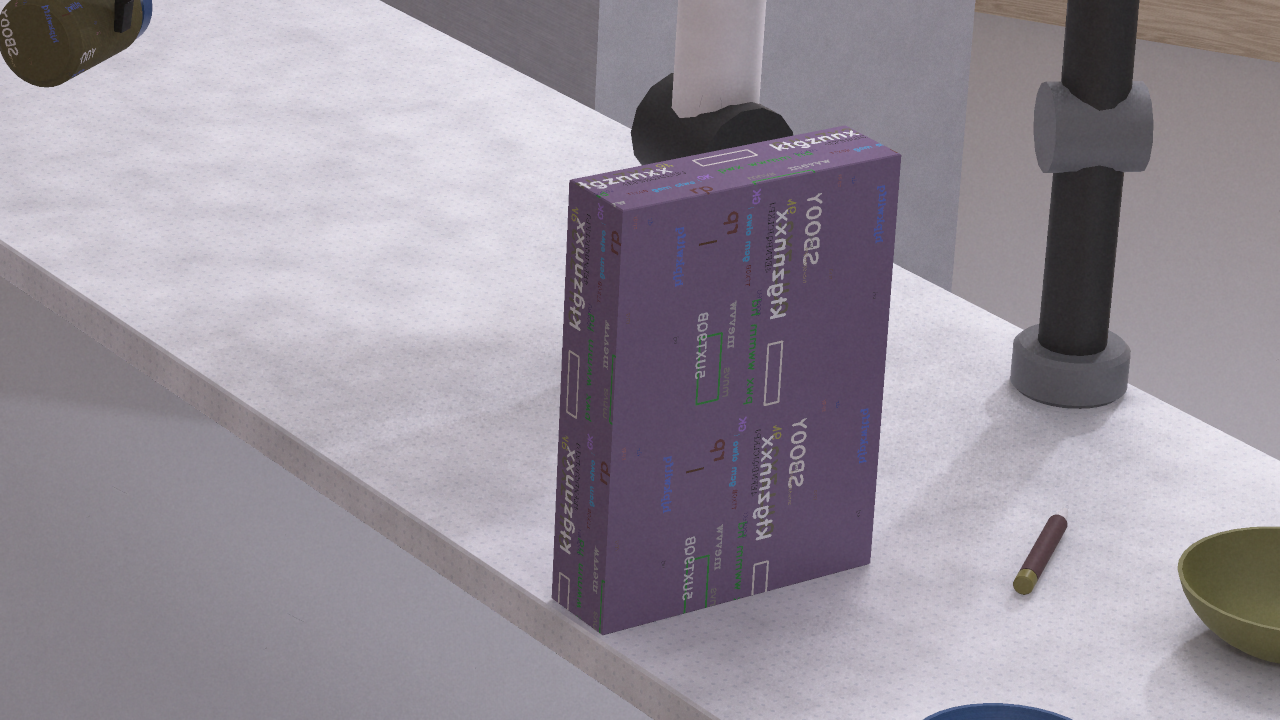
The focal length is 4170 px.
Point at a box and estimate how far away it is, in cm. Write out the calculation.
Position in the image: (722, 374)
Opposite edges: (716, 604), (736, 147)
Size in pixels = sqrt((736 - 716)**2 + (604 - 147)**2) = 457 px
True size ~ 29.3 cm
Depth = focal length * true size / size in pixels = 4170 * 29.3 / 457 = 267.4 cm
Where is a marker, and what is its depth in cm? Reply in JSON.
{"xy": [1041, 552], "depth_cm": 271.4}
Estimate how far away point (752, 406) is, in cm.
260.7
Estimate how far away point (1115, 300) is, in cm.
482.2
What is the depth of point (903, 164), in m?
4.466
